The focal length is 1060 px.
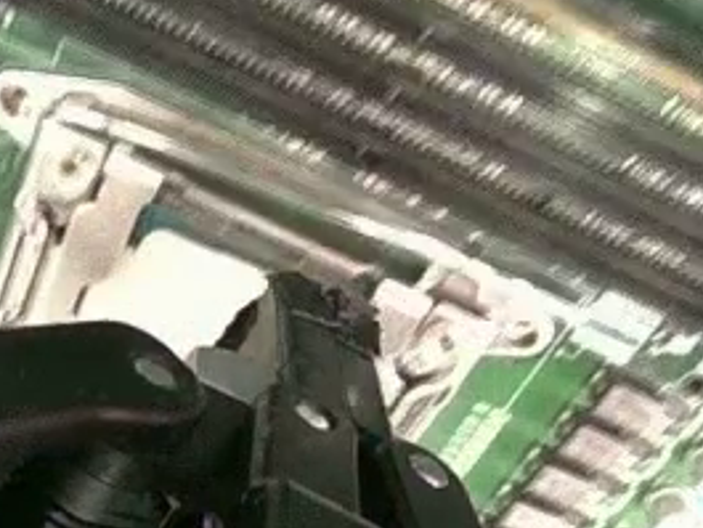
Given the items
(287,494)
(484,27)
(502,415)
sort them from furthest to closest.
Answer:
(502,415)
(484,27)
(287,494)

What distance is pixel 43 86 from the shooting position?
16.9cm

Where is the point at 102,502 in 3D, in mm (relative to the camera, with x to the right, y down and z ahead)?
(-25, 24, 102)

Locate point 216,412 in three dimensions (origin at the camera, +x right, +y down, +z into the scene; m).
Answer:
(-0.015, 0.017, 0.117)

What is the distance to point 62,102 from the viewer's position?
0.169 metres

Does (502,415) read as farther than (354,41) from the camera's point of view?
Yes

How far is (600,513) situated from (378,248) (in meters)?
0.072

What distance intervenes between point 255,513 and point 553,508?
0.120 m

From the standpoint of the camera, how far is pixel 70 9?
0.532ft

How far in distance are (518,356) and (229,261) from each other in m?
0.054

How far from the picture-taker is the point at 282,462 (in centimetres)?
10.5

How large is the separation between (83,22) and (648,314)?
103 millimetres

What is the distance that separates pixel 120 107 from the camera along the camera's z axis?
0.170 m

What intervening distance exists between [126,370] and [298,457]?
0.020 metres

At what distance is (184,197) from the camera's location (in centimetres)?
17.4

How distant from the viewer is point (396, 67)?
0.164 metres

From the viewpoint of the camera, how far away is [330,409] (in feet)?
0.409

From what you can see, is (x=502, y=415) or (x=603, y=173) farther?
(x=502, y=415)

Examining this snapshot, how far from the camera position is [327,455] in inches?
4.44

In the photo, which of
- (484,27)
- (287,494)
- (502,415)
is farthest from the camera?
(502,415)

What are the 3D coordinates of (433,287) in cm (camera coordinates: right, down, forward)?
(1.4, 0.4, 18.2)

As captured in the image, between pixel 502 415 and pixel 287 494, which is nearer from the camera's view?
pixel 287 494
